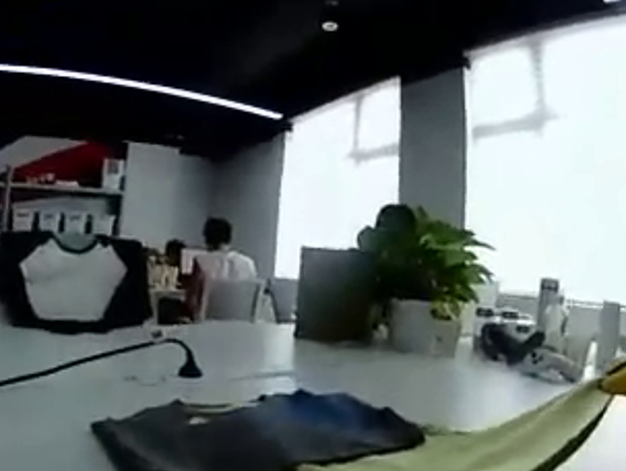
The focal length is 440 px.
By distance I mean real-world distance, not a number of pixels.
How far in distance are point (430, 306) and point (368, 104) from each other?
3128 mm

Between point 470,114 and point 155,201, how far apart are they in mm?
3956

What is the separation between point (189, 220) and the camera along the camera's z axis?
18.228 feet

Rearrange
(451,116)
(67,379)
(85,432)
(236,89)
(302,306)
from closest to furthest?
(85,432)
(67,379)
(302,306)
(451,116)
(236,89)

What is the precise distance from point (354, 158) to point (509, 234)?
5.649ft

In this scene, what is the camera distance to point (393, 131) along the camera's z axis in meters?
3.568

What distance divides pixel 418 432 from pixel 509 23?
300.7cm

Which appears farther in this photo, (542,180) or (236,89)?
(236,89)

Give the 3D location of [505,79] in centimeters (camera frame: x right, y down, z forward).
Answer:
(134.7, -113.8, 272.2)

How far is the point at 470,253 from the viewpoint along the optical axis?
1096 millimetres

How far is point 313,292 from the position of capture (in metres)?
1.185

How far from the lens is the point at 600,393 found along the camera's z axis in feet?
0.962

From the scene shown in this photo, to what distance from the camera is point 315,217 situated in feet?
14.055

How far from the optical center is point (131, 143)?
17.239 ft

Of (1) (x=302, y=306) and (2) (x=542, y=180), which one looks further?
(2) (x=542, y=180)

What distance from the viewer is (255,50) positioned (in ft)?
11.937

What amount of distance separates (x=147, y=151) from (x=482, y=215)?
4293mm

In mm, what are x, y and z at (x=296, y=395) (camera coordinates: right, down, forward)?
(-20, 203, 527)

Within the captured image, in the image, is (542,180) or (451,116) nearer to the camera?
(542,180)

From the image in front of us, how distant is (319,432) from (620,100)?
8.726 feet

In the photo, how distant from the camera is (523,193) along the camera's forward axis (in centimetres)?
257.1

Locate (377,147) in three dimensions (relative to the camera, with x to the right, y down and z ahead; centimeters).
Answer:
(55.5, -77.0, 370.2)

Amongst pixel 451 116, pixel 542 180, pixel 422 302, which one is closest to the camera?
pixel 422 302
